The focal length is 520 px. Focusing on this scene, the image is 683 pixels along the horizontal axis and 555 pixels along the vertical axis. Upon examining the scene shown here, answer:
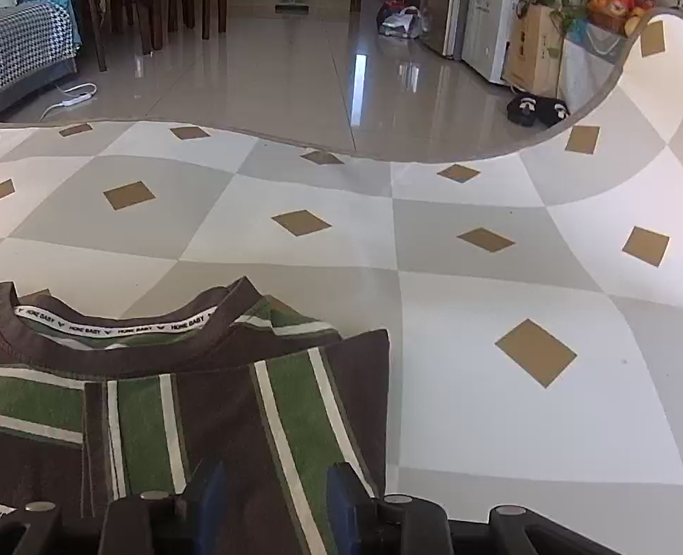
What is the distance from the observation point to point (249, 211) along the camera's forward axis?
0.499 metres

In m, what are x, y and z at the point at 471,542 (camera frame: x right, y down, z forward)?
(0.025, 0.047, 0.085)

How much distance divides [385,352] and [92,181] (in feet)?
1.283

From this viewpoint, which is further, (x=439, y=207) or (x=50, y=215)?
(x=439, y=207)

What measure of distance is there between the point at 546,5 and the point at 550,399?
1.992 m

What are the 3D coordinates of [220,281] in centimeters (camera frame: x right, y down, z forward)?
(-8.9, 0.2, 37.9)

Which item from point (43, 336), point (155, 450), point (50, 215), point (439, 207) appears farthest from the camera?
point (439, 207)

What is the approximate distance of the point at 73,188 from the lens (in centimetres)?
49.2

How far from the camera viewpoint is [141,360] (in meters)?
0.260

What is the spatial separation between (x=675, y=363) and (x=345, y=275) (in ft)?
0.845

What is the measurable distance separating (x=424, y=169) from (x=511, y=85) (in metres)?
1.750

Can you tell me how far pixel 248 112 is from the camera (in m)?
1.664

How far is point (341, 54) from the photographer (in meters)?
2.620

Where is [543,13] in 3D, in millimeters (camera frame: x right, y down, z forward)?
(772, -999, 1676)

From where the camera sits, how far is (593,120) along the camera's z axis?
0.594 m

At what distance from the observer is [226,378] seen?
0.845 ft

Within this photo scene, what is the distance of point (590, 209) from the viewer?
53.5 centimetres

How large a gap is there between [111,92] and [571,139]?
1658mm

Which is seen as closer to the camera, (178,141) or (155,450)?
(155,450)

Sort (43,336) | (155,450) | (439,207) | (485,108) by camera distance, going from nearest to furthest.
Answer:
(155,450), (43,336), (439,207), (485,108)

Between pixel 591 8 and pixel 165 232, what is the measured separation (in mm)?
1905

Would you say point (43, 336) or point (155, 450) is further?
point (43, 336)

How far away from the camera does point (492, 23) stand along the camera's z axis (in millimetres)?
2126
